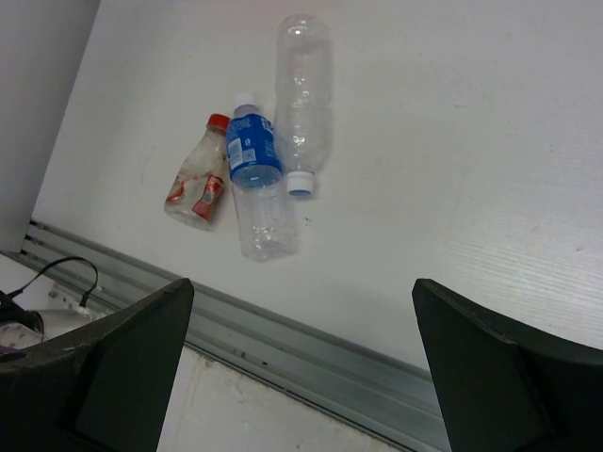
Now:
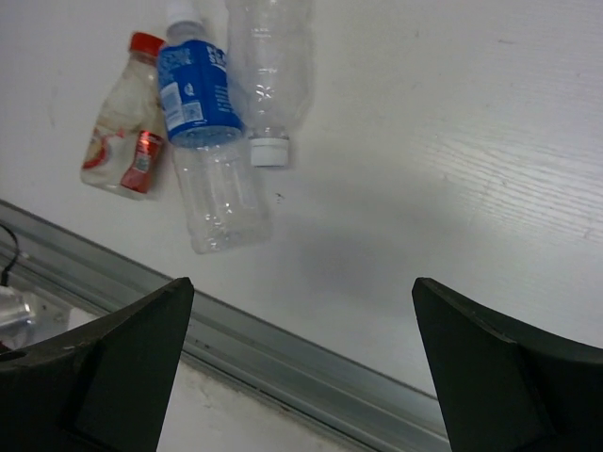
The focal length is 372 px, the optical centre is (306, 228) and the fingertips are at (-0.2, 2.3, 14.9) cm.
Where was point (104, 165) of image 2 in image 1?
[181, 198]
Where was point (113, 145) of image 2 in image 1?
[189, 185]
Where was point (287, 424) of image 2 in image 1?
[310, 412]
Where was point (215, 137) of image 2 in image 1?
[263, 172]
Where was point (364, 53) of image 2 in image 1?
[366, 119]
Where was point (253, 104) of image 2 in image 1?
[290, 149]
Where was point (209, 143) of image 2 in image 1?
[259, 175]
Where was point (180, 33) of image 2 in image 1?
[243, 111]
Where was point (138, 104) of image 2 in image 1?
[210, 159]
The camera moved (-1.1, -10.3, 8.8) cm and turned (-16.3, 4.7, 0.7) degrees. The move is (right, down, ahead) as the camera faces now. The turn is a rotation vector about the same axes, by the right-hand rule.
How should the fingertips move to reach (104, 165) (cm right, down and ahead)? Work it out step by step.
In image 1: (181, 198)
Lens distortion: small
With the camera's turn undone = (181, 198) rotated by (16.3, -4.7, -0.7) degrees = (135, 85)
Disparity in y = 85 - 165 = -80 px
Pixels from centre = 85 - 228 = -143 px
Depth = (focal length * move down - pixels from centre * move ahead) / disparity = (372 * (-10.3) - (-143) * 8.8) / (-80) = (-3831.6 - (-1258.4)) / (-80) = -2573.2 / (-80) = 32.2 cm
Right of the camera: about -17.7 cm
Down from the camera: about -5.5 cm
From the fingertips = (right, down, depth) - fingertips = (-17.7, -5.5, 32.2) - (-0.2, 2.3, 14.9) = (-17.5, -7.8, 17.3) cm
Would closing now pinch that exact spot? no
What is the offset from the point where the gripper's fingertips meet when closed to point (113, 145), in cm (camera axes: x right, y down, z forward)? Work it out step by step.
In image 1: (189, 185)
Lens distortion: small
With the camera's turn undone = (189, 185) rotated by (16.3, -4.7, -0.7) degrees = (142, 69)
Disparity in y = 69 - 145 = -76 px
Pixels from centre = 69 - 228 = -159 px
Depth = (focal length * move down - pixels from centre * move ahead) / disparity = (372 * (-10.3) - (-159) * 8.8) / (-76) = (-3831.6 - (-1399.2)) / (-76) = -2432.4 / (-76) = 32.0 cm
Right of the camera: about -16.8 cm
Down from the camera: about -7.2 cm
From the fingertips = (right, down, depth) - fingertips = (-16.8, -7.2, 32.0) - (-0.2, 2.3, 14.9) = (-16.6, -9.5, 17.1) cm
Would closing now pinch that exact spot? no
